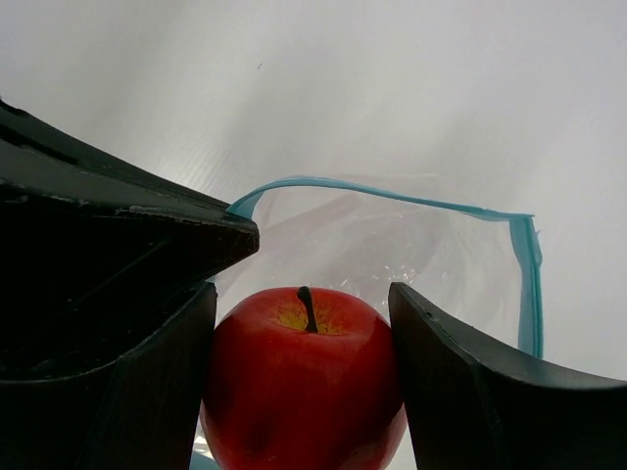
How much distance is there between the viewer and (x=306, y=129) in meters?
0.307

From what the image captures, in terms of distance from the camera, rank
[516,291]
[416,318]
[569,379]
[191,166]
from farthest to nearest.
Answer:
[191,166] → [516,291] → [416,318] → [569,379]

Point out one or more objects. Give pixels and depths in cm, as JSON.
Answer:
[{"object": "red toy apple", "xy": [294, 392], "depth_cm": 11.1}, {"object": "zip-top bag", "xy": [392, 245], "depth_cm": 29.7}]

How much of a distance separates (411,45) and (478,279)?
19.2cm

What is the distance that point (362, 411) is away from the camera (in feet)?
0.374

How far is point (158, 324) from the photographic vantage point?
0.321ft

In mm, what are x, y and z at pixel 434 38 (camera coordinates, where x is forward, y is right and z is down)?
(304, 97, -160)

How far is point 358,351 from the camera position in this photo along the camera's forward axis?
12.3 centimetres

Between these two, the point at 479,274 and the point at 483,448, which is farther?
the point at 479,274

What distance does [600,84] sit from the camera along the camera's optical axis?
293 mm

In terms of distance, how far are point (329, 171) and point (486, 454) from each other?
9.95 inches

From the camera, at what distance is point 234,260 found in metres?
0.135

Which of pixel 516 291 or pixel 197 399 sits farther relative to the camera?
pixel 516 291

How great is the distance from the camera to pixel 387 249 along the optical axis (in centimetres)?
29.7

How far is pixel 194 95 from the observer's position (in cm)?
31.6

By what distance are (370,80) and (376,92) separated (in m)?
0.011

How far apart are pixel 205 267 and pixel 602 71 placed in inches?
13.30

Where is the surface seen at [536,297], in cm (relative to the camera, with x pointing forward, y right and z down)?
(28.6, 16.7, 4.4)
